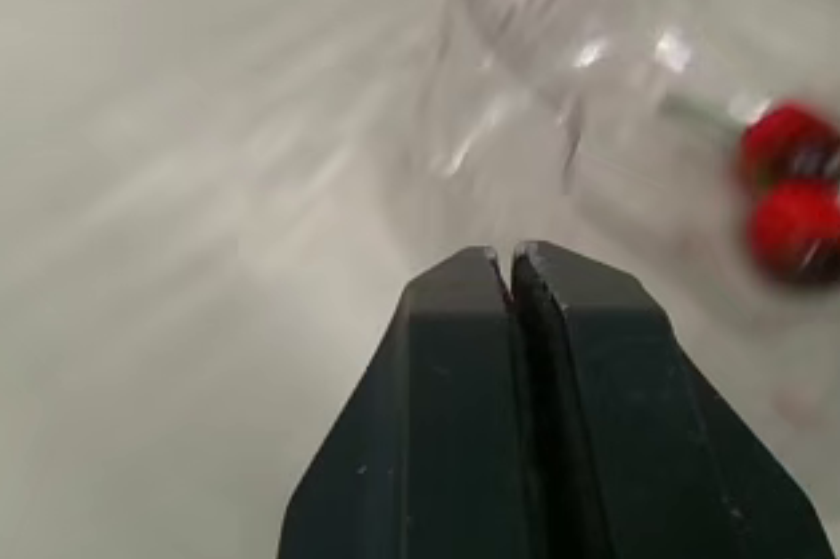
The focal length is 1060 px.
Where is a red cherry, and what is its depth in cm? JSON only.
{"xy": [803, 242], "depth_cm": 28.5}
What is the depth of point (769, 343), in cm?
28.5
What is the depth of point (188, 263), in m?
0.245
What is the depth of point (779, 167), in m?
0.306
